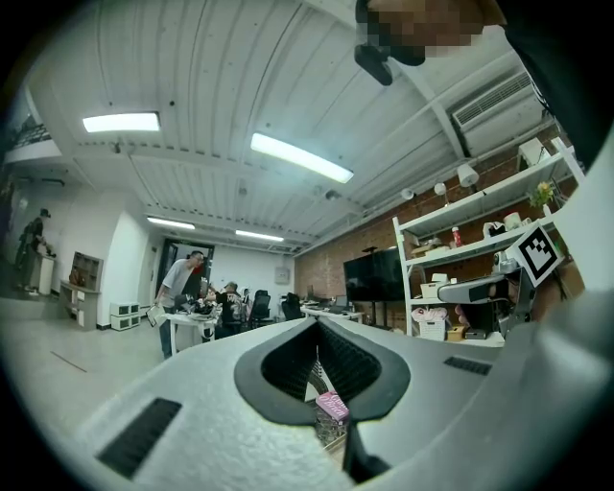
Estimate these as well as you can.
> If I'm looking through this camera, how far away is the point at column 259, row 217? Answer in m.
Approximately 3.41 m.
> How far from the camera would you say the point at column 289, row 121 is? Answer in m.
Close to 1.31 m.
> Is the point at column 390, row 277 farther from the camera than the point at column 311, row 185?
No
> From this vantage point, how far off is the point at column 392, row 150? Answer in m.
The depth is 1.62 m.
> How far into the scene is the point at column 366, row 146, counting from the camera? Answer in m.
Estimated at 1.61 m.
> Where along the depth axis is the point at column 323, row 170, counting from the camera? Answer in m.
1.58 m, roughly.
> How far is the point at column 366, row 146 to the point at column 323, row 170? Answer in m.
Looks like 0.70 m.
